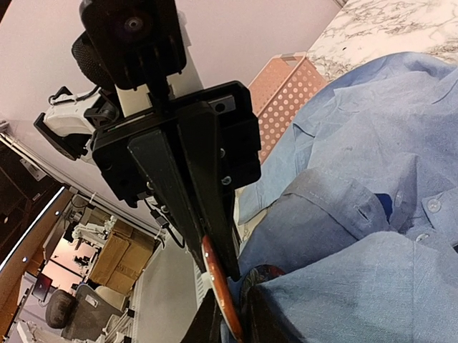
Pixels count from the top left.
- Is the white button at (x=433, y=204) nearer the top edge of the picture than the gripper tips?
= yes
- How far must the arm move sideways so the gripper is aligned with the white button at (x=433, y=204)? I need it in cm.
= 17.1 to the right
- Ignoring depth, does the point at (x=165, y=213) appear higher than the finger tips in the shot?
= yes
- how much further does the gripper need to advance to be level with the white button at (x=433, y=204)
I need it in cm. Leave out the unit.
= 6.6
